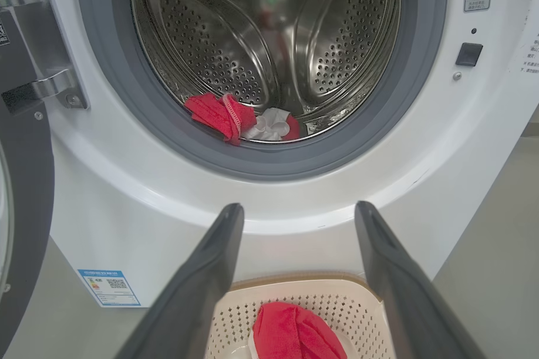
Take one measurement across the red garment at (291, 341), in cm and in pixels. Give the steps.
Physical span ≈ 13.8 cm
Edges: (254, 341), (339, 341)
Span in pixels = 339 - 254 = 85 px
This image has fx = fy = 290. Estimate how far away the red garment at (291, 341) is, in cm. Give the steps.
Distance from the camera = focal length * physical span / span in pixels = 290 * 13.8 / 85 = 47.1 cm
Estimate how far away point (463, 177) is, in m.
0.37
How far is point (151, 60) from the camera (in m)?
0.33
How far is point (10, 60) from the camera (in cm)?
21.9
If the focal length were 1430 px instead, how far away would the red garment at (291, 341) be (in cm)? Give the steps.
Distance from the camera = focal length * physical span / span in pixels = 1430 * 13.8 / 85 = 232.2 cm
